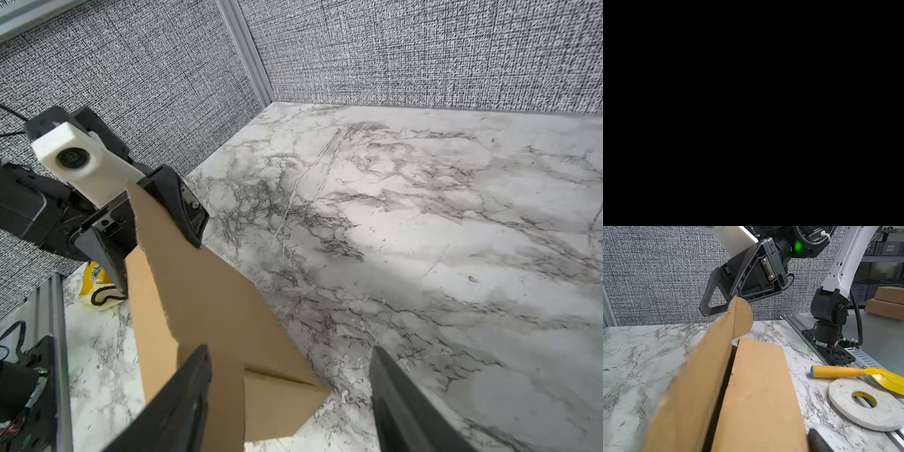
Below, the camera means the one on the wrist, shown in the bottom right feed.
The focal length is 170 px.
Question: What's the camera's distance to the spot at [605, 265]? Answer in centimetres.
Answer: 63.2 centimetres

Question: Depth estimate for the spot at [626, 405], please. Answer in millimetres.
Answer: 314 millimetres

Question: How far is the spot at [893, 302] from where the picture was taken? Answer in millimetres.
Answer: 750 millimetres

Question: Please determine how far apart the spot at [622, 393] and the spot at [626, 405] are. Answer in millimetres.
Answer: 40 millimetres

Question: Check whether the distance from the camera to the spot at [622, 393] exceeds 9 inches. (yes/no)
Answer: yes

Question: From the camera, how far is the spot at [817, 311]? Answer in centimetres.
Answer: 46.7 centimetres

